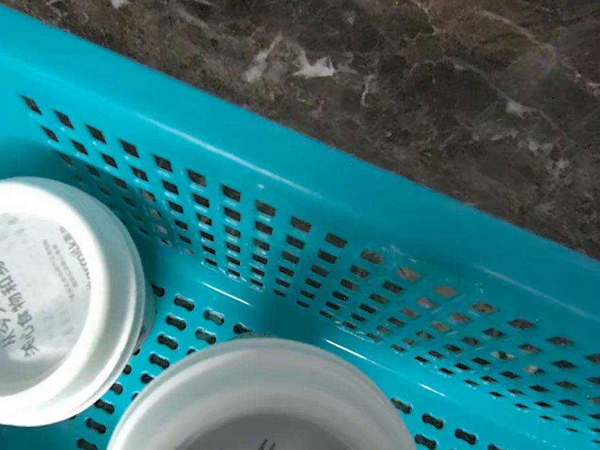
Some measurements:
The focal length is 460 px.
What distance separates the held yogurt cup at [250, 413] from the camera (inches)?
Its depth is about 3.5in.
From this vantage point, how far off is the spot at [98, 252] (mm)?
The spot at [98, 252] sits about 127mm away.
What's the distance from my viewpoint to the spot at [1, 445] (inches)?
7.4in.
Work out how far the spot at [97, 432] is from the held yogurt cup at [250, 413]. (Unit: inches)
It comes to 5.5in.
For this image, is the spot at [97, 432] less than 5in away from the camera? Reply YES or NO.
NO
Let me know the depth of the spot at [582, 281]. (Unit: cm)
Depth: 11.0cm.
